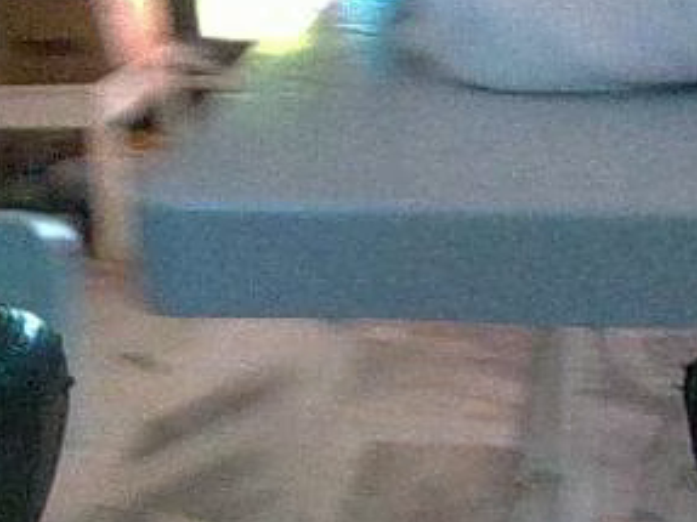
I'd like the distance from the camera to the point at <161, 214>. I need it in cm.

33.1 centimetres

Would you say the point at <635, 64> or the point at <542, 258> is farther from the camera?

the point at <635, 64>

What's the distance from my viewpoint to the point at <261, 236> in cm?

32.8 centimetres

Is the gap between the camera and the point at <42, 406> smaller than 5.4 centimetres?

no

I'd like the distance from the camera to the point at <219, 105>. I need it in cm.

44.2 centimetres

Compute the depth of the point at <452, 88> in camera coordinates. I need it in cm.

45.3 centimetres

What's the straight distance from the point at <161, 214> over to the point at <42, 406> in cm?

24.3 centimetres

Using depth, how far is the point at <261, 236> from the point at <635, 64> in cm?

20.8 centimetres

